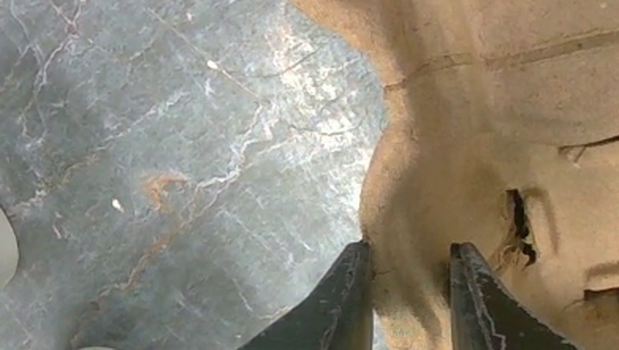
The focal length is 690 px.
From the camera, how far is the surface at column 41, row 251? [cm] Number only.
29.5
Which is at a greater distance from the camera, the surface at column 611, row 37 or the surface at column 296, row 285?
surface at column 296, row 285
I need to know: is the surface at column 603, row 121 nearer the camera than the surface at column 502, row 268 is? Reply YES or NO.
YES.
Which lies at the greater depth: the surface at column 315, row 49 or the surface at column 591, row 56?
surface at column 315, row 49
The surface at column 603, row 121 and the surface at column 296, row 285: distance? [cm] Number only.
15.6
